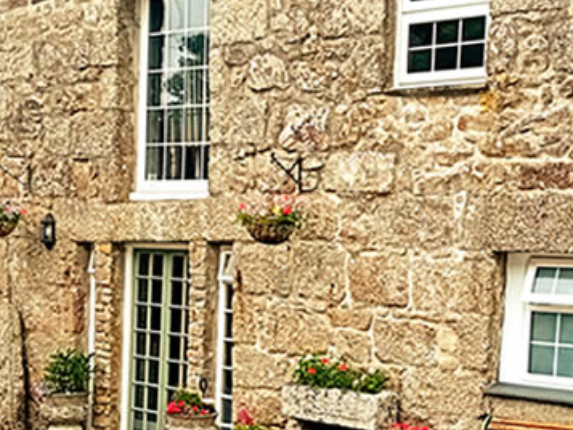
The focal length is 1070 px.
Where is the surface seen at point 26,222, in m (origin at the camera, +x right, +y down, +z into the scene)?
(-2.59, 0.07, 10.74)

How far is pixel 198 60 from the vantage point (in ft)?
32.6

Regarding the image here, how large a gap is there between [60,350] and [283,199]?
123 inches

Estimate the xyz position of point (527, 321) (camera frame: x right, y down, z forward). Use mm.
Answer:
(1726, 765, 7663)

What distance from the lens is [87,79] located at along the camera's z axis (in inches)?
407

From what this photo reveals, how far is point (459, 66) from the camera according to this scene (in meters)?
8.06

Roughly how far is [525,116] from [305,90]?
1930 millimetres

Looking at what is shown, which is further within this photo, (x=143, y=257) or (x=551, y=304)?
(x=143, y=257)

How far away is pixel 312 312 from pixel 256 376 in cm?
81

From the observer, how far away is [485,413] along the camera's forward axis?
7.59 m

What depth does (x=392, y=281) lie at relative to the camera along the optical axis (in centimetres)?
811

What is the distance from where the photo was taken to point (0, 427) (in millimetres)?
10725

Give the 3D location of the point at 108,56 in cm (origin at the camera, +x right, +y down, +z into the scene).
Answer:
(-167, -148, 1017)

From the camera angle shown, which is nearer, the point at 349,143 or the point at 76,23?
the point at 349,143

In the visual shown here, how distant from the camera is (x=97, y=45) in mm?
10260

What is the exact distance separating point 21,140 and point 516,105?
543 centimetres

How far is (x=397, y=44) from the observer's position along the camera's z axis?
833cm

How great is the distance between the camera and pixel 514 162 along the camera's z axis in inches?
298

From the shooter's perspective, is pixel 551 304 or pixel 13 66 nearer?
pixel 551 304

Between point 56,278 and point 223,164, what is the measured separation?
2.34 meters

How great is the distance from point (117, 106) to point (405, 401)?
4.06 metres
